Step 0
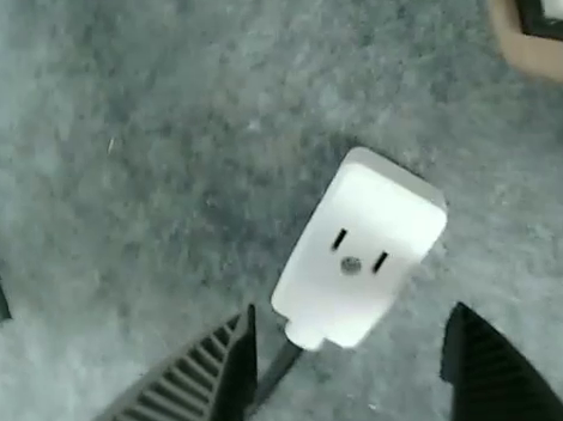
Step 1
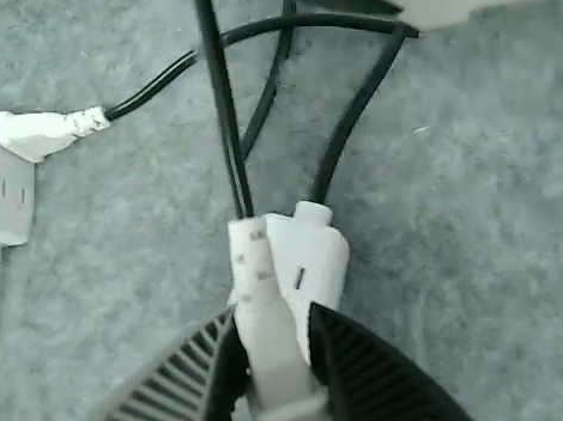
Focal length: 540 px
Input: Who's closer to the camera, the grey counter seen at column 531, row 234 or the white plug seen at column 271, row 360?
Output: the white plug
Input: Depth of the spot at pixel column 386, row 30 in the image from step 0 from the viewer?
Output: 0.142 m
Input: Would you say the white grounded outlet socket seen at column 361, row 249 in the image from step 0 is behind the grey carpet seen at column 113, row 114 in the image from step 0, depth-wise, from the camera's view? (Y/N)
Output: N
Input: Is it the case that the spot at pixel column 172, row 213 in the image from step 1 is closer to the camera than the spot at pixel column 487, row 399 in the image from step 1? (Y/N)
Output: N
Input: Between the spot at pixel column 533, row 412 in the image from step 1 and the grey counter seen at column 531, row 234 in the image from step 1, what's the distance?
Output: 0.052 m
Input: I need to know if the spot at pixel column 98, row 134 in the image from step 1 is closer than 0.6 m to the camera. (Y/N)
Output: Y
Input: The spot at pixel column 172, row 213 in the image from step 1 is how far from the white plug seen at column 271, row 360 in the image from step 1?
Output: 0.105 m
